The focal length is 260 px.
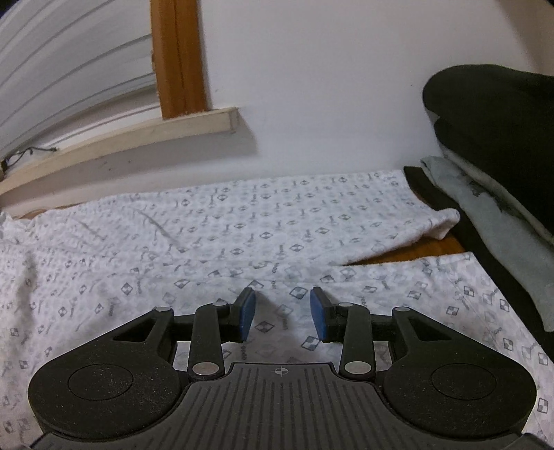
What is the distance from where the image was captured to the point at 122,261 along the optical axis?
0.213 m

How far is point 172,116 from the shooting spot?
0.306 meters

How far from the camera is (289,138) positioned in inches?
13.18

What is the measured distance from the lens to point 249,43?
0.265m

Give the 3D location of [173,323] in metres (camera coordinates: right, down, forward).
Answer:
(-0.039, 0.032, 0.082)

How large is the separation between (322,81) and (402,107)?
4.63 inches

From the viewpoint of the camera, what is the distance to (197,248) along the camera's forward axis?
0.226 metres

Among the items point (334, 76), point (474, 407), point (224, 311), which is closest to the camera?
point (474, 407)

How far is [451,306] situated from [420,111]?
28.4 cm

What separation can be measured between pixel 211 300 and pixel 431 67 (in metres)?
0.394

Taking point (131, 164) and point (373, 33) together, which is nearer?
point (373, 33)

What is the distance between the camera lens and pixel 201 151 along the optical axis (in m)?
0.345

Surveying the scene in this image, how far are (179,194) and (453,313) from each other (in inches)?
13.29

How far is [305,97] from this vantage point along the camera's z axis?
1.000ft

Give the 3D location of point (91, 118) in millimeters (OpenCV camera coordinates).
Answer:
(-398, -239, 386)

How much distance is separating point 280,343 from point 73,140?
598 millimetres

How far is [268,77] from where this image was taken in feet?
0.954

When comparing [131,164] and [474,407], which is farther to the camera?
[131,164]

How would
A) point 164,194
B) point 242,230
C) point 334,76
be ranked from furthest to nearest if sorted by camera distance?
point 164,194 > point 334,76 > point 242,230

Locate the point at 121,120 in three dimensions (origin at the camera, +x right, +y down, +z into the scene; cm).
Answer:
(-32.0, -22.3, 39.8)

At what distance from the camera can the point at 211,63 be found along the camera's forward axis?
27.7 centimetres

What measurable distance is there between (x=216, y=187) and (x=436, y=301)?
0.294m
